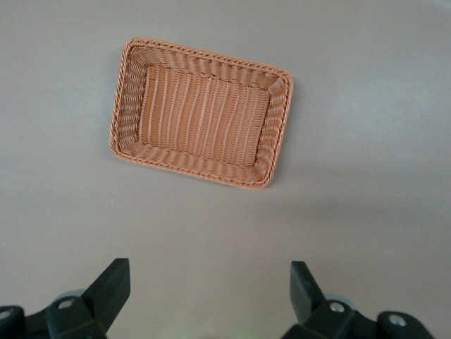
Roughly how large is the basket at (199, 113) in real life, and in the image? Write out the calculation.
Real span ≈ 34.5 cm
Edge pixels: (115, 94), (282, 132)
Span in pixels = √((282 - 115)² + (132 - 94)²) = 171 px
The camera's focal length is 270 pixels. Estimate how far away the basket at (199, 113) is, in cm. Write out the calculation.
Depth = focal length × real span / span in pixels = 270 × 34.5 / 171 = 54.5 cm
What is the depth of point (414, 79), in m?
0.58
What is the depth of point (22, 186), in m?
0.64
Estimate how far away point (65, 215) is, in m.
0.64
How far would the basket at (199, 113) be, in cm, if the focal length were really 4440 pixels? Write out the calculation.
Depth = focal length × real span / span in pixels = 4440 × 34.5 / 171 = 895.8 cm
